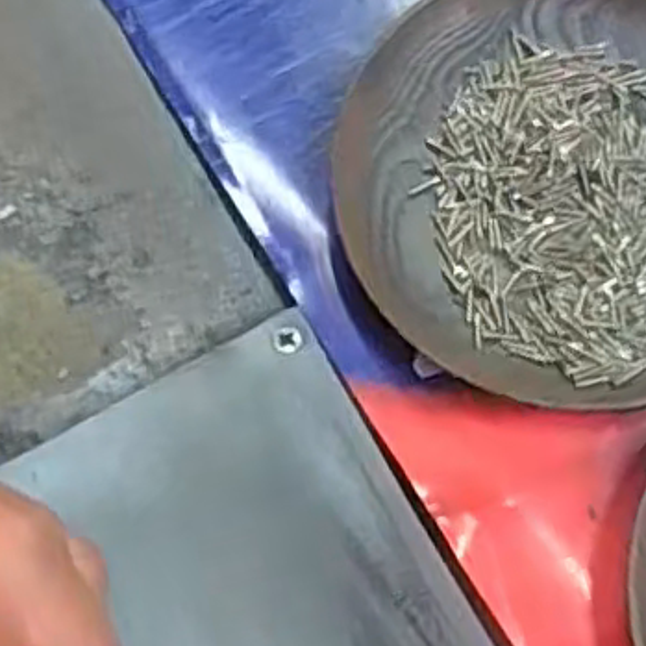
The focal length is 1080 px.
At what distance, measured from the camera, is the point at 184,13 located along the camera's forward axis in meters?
0.300

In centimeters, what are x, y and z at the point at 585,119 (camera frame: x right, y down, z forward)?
(6.8, -5.2, 27.1)

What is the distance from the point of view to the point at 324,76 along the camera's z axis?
29.1 centimetres

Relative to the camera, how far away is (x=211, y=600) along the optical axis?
0.826ft

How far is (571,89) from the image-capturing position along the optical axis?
0.894ft

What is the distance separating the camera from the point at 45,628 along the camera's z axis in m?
0.179

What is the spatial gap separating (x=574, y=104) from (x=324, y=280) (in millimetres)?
79

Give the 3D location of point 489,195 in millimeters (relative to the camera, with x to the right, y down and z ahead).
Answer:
(42, -32, 270)

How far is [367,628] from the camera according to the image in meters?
0.245

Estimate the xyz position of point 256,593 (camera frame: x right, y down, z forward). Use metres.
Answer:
(-0.015, 0.061, 0.251)

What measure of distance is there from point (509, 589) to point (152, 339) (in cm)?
10.7

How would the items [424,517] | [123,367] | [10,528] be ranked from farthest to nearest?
[123,367] → [424,517] → [10,528]

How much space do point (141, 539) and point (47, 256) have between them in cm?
8.0

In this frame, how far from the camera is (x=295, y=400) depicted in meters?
0.261

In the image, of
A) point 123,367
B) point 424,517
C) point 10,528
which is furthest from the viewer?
point 123,367

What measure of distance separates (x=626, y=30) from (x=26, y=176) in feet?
0.540

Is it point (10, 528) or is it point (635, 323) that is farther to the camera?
point (635, 323)

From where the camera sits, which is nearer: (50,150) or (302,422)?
(302,422)

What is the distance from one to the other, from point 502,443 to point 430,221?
5.8 centimetres

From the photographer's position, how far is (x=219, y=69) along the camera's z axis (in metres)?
0.294

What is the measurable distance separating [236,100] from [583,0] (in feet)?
0.319

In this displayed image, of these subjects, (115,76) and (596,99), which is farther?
(115,76)

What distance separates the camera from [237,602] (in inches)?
9.89
